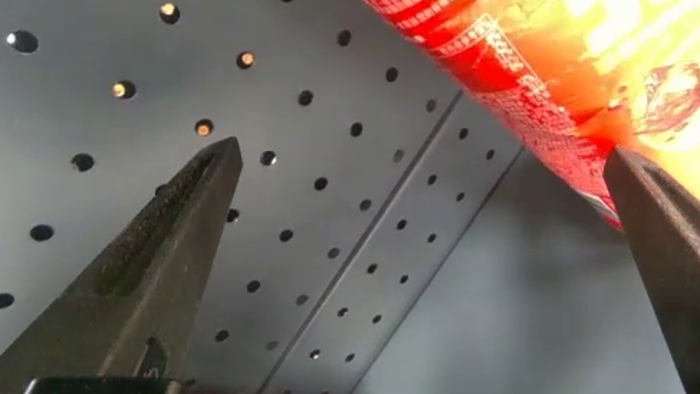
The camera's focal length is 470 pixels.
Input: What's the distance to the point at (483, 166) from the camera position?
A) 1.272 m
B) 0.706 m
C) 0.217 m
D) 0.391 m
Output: C
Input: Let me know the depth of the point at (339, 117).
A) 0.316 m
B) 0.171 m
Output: B
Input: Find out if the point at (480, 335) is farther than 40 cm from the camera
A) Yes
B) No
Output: B
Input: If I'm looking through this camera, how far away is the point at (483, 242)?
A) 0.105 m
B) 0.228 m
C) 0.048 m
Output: B
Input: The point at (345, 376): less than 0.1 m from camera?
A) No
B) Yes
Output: A
